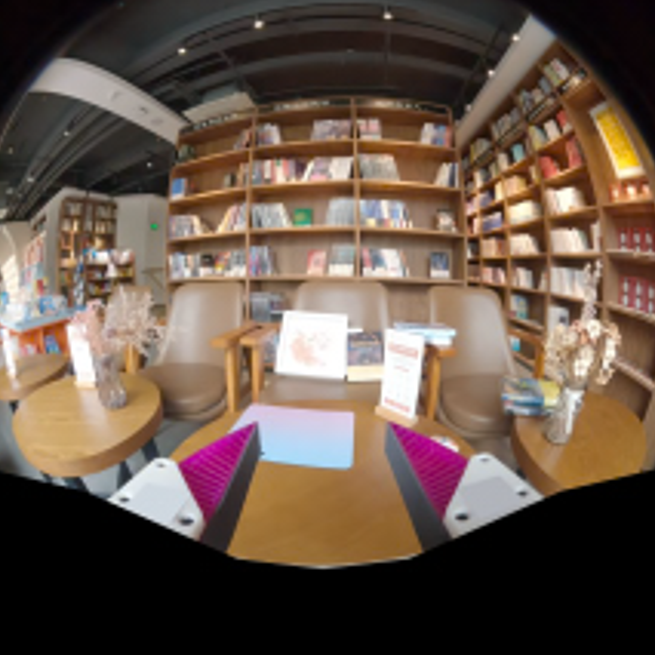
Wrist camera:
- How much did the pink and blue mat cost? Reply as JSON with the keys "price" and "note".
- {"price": null, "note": "The photo doesn't show what it cost."}
- Depth-wise, point (361, 481) or point (502, 201): which comes first?
- point (361, 481)
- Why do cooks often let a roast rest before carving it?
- Resting helps the meat keep more of its juices when it is cut.
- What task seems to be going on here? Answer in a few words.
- Possibly handling items on a table
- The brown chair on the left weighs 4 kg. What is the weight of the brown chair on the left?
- The brown chair on the left weighs 4 kg.
- checking depth order, the brown wooden table @ (324, 530) or point (361, 293) nearer the camera?
- the brown wooden table @ (324, 530)
- Please give distance of point (345, 219) from point (385, 103). [meters]
- about 1.13 meters
- I need to know: is point (345, 219) nearer the camera than point (182, 358) is? Reply YES or NO.
- NO
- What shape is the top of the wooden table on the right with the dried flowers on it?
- The tabletop is round.
